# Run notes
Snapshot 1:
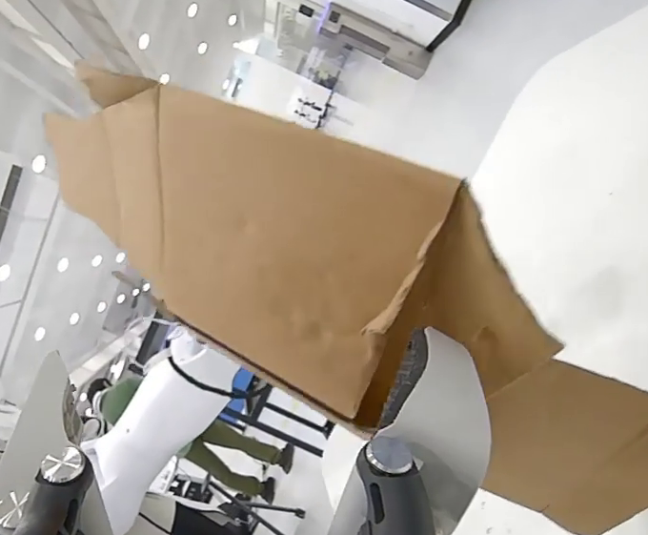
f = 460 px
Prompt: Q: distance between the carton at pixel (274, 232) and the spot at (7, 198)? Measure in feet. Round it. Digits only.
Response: 16

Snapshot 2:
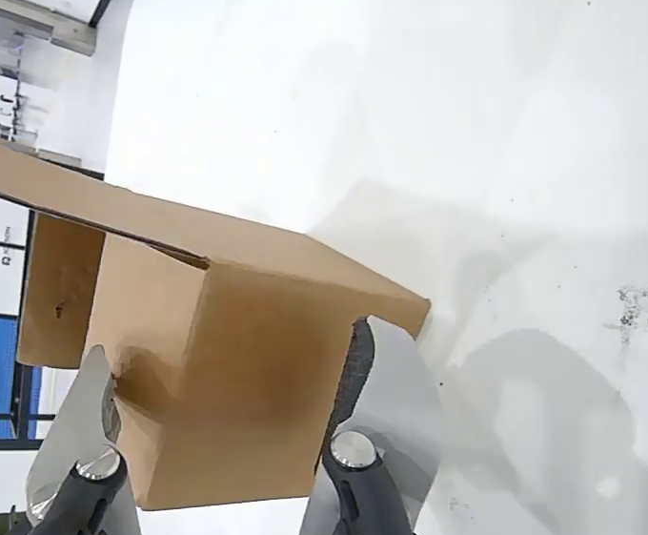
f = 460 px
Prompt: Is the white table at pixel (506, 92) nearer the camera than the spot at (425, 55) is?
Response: Yes

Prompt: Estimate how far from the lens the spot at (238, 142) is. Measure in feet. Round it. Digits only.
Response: 1

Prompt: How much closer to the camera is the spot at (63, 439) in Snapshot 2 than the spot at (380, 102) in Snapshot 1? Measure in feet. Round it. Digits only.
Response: 16

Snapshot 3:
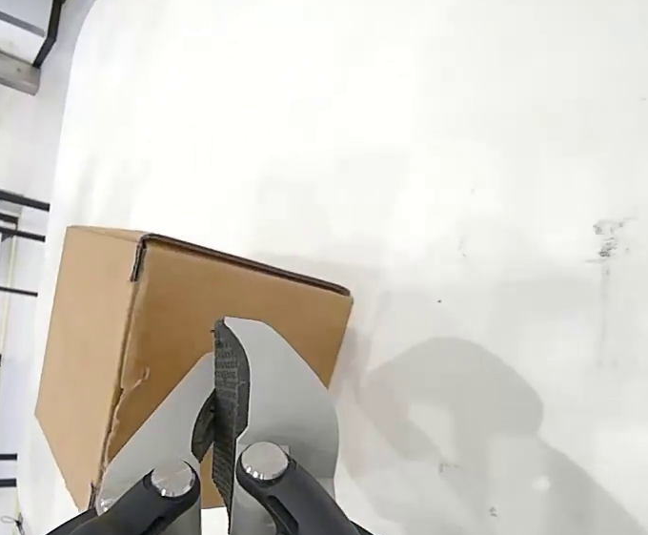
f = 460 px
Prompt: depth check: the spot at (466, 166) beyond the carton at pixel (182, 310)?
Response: Yes

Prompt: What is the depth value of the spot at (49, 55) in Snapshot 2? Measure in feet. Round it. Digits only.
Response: 12

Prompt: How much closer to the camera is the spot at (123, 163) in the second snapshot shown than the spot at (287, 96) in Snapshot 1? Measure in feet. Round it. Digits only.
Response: 16

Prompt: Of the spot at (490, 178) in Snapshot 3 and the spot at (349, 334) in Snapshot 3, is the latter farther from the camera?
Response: Yes

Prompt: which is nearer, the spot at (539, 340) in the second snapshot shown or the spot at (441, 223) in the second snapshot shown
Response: spot at (539, 340) in the second snapshot shown

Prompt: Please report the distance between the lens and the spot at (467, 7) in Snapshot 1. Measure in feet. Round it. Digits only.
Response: 13

